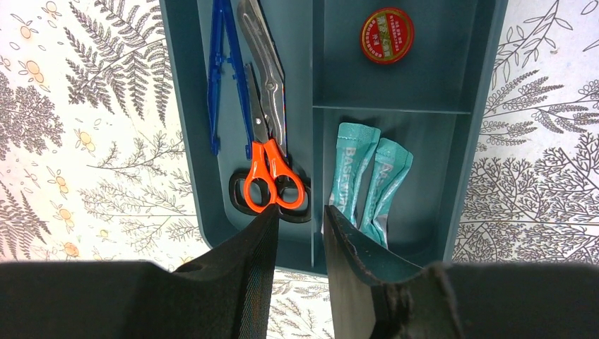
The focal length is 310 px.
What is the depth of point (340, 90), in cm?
17.0
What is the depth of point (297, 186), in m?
0.191
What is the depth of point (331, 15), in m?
0.157
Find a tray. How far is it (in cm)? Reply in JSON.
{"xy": [417, 97], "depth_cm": 16.1}
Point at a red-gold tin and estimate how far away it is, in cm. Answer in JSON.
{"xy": [388, 27], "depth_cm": 14.6}
